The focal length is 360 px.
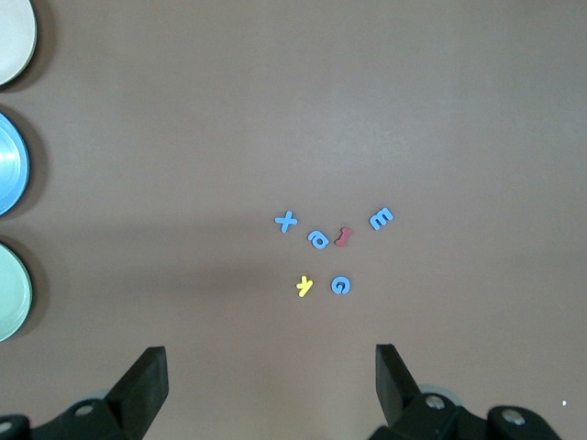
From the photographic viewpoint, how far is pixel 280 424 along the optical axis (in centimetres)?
66.1

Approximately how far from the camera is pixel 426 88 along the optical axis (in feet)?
1.884

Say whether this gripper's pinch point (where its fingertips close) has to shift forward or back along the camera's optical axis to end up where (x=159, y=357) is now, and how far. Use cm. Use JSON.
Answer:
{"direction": "back", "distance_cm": 2.3}

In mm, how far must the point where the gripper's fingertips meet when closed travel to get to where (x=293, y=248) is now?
450

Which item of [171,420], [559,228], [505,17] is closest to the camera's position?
[505,17]

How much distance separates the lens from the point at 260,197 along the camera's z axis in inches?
23.64

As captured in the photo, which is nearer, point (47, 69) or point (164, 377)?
point (164, 377)

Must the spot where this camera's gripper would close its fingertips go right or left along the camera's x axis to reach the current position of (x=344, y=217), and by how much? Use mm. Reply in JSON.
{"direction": "right", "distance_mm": 94}

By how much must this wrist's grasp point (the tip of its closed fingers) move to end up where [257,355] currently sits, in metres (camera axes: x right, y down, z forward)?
(-0.058, 0.183, 0.477)

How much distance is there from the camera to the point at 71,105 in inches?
22.82

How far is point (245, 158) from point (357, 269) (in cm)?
27.1

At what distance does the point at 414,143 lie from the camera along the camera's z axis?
587mm

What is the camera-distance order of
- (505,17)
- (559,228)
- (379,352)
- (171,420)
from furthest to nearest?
1. (171,420)
2. (559,228)
3. (505,17)
4. (379,352)

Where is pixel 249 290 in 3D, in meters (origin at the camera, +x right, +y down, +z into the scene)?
(-0.080, 0.121, 0.624)

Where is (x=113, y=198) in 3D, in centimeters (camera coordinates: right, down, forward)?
(-31.0, -3.9, 60.1)

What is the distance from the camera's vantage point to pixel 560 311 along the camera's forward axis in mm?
628

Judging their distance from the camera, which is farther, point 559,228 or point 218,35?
point 559,228

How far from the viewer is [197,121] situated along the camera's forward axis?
583mm

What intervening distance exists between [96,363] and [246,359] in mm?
275

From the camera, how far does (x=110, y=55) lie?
1.864 ft

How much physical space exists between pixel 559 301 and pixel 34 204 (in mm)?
934

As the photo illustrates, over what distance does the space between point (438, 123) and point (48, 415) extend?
2.879 ft

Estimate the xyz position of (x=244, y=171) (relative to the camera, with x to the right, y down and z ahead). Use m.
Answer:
(-0.085, -0.083, 0.594)

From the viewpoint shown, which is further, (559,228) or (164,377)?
(559,228)

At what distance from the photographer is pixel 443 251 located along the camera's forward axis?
61.3 centimetres

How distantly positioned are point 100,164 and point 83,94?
0.115 m

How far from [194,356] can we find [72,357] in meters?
0.224
